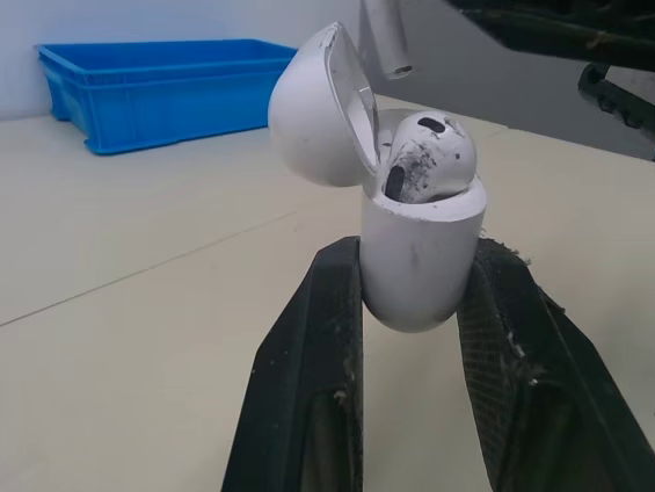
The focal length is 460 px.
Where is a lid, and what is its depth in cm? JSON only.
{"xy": [322, 123], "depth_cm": 6.5}
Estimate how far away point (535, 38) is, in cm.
7.1
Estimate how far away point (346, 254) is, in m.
0.081
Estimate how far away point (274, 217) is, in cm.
35.0
